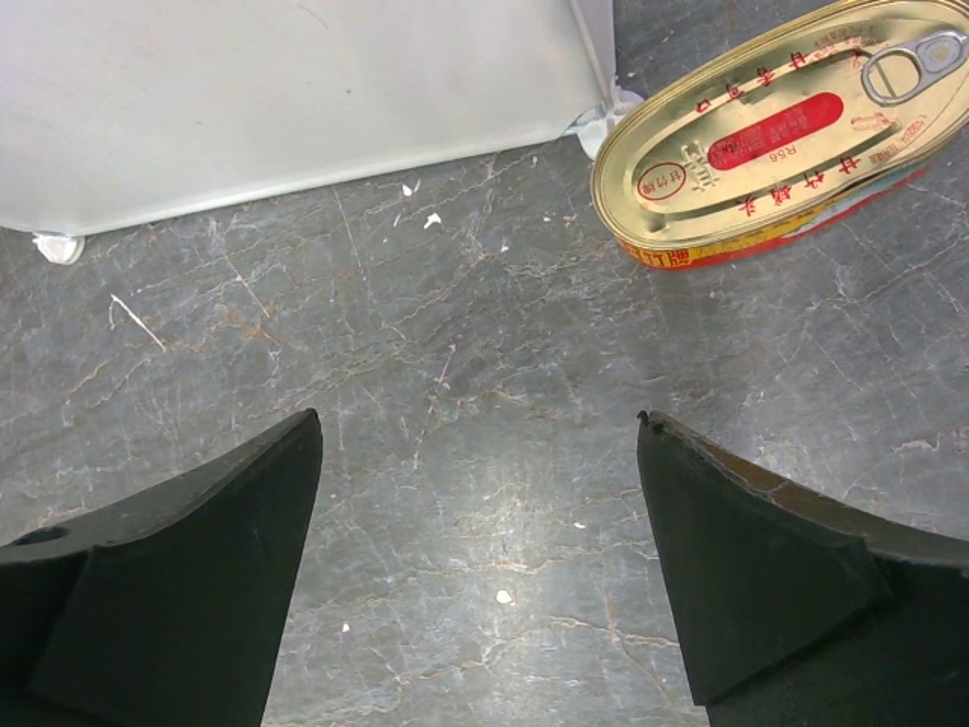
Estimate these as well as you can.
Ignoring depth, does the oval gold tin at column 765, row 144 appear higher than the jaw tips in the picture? Yes.
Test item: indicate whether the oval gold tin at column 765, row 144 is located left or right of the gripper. The oval gold tin? right.
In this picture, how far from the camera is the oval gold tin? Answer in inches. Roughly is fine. 9 inches from the camera.
